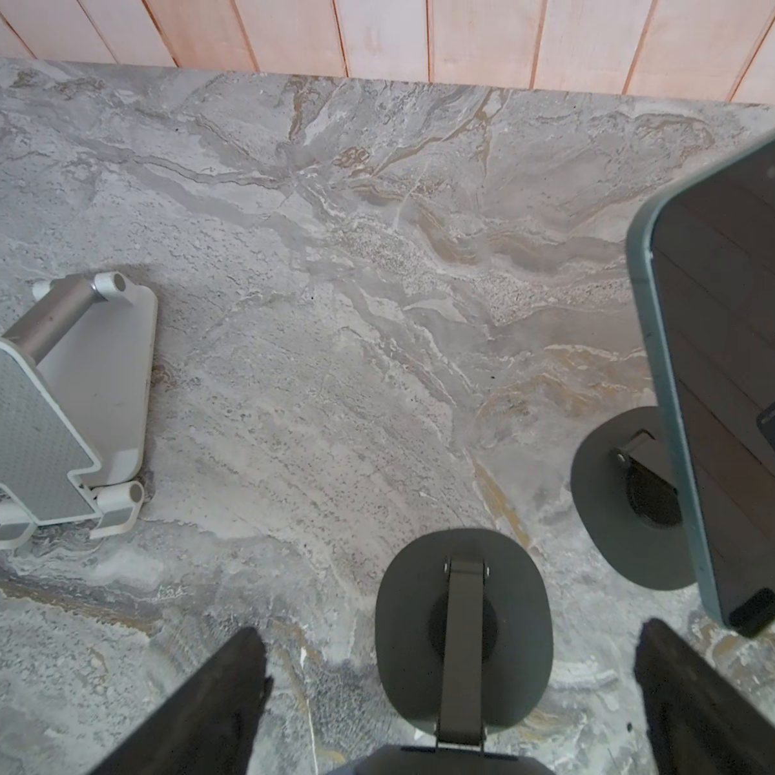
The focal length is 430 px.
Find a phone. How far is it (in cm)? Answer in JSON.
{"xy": [740, 240], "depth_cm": 11.4}
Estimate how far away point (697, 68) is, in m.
0.306
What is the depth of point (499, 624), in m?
0.205
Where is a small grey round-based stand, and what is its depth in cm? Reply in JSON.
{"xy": [624, 491], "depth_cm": 22.3}
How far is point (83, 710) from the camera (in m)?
0.198
